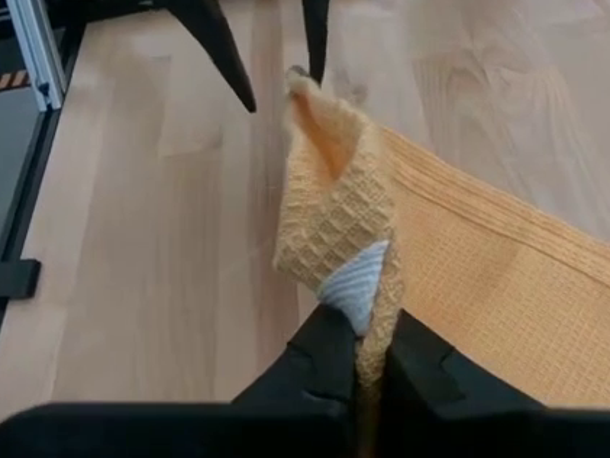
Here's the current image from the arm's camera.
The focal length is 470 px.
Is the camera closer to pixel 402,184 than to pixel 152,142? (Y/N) Y
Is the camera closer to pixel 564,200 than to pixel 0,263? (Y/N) Y
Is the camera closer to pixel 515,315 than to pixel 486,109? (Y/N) Y
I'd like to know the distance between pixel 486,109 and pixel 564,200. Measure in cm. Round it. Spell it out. eight centimetres
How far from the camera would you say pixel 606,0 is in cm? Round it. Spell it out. thirty-three centimetres
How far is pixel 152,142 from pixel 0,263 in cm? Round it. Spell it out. thirteen centimetres
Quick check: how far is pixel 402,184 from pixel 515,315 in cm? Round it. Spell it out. ten centimetres
